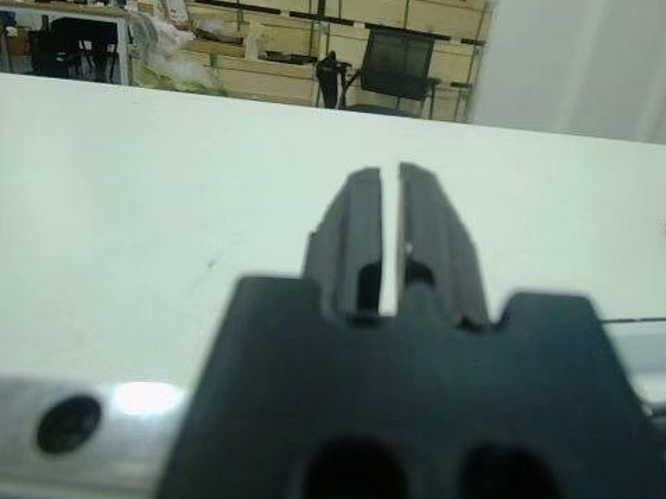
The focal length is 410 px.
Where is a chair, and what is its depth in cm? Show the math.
Position in the image: (390, 68)
Opposite edges: (316, 66), (426, 74)
Apparent size = sqrt((426 - 316)**2 + (74 - 66)**2) = 110 px
True size ~ 62.0 cm
Depth = focal length * true size / apparent size = 410 * 62.0 / 110 = 231.1 cm
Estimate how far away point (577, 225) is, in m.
0.347
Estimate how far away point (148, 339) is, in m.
0.171
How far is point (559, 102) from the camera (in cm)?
261.3
